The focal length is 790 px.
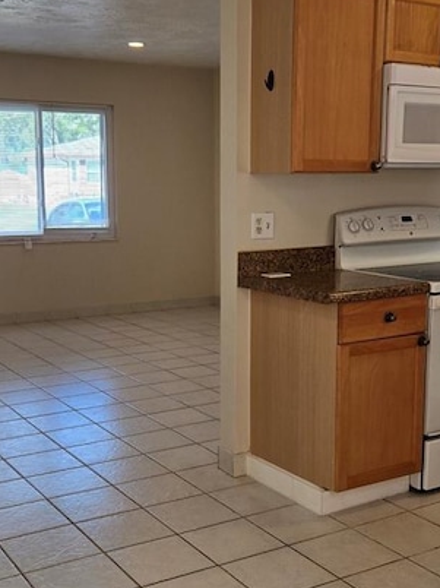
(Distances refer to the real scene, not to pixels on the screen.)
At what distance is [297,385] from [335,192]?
960mm

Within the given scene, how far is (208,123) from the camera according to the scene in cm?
804

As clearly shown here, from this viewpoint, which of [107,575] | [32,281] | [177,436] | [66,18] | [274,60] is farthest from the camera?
[32,281]

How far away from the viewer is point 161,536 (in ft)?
9.66

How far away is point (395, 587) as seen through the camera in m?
2.56

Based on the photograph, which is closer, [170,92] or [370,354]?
[370,354]

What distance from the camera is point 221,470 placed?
142 inches

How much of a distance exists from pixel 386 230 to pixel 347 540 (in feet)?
4.95

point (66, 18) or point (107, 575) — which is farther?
point (66, 18)

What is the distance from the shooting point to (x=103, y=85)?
7411 millimetres

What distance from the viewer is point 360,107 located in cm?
326

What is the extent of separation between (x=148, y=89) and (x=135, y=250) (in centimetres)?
156

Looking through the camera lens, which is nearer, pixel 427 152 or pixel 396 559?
pixel 396 559

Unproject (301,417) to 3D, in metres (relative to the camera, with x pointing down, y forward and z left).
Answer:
(0.51, 3.21, -0.34)

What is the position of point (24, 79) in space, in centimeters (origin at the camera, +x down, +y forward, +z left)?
(-189, 702, 173)

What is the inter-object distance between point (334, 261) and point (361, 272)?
0.15 meters

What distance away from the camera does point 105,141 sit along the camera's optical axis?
7522 millimetres

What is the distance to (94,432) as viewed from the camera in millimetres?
4181

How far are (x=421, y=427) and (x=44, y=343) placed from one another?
156 inches

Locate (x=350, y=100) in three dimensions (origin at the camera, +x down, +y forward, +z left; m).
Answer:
(-0.79, 3.23, -0.53)

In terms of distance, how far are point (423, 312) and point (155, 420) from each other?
1790mm

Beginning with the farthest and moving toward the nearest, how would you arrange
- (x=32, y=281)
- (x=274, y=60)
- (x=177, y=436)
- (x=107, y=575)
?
1. (x=32, y=281)
2. (x=177, y=436)
3. (x=274, y=60)
4. (x=107, y=575)

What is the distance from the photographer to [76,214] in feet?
24.6
